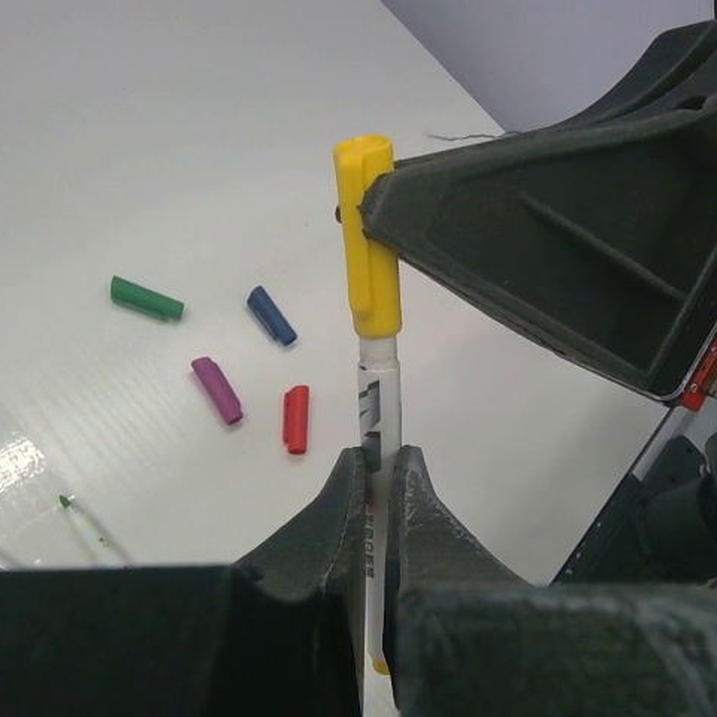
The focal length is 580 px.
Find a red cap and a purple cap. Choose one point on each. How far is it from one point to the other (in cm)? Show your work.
Red cap: pixel (293, 420), depth ≈ 34.0 cm
Purple cap: pixel (217, 389), depth ≈ 32.9 cm
Gap across the image ≈ 4.5 cm
Depth gap = 34.0 − 32.9 = 1.1 cm
Straight-line distance = √(gap across the image² + depth gap²) = √(4.5² + 1.1²) = 4.6 cm
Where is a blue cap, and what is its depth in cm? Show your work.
Location: (272, 314)
Opposite edges: (250, 290), (289, 345)
Size in the image = √((289 − 250)² + (345 − 290)²) = 67 px
True size ≈ 4.3 cm
Depth = focal length × true size / size in the image = 580 × 4.3 / 67 = 37.2 cm
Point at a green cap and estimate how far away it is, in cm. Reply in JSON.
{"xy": [148, 299], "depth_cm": 33.7}
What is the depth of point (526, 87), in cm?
61.6
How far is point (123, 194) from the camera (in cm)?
37.4
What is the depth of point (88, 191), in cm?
36.3
